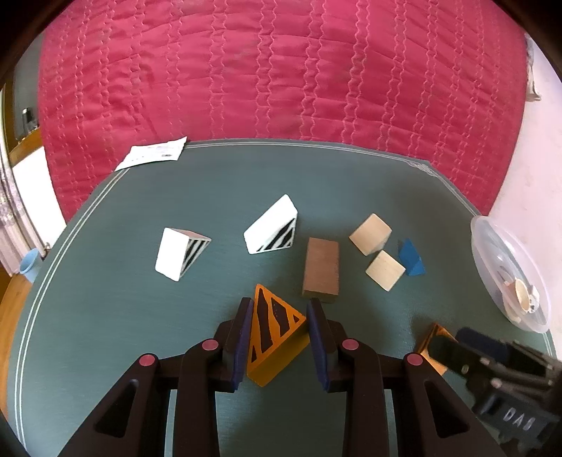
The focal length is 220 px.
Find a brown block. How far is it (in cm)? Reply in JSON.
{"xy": [321, 269], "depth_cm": 17.8}
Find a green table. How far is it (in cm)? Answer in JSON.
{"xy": [105, 316], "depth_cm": 13.6}
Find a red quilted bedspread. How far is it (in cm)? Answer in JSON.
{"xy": [281, 69], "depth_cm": 34.0}
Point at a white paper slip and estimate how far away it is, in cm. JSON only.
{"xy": [153, 154], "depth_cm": 35.7}
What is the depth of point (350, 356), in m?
0.071
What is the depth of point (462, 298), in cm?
17.5
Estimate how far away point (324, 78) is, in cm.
35.6
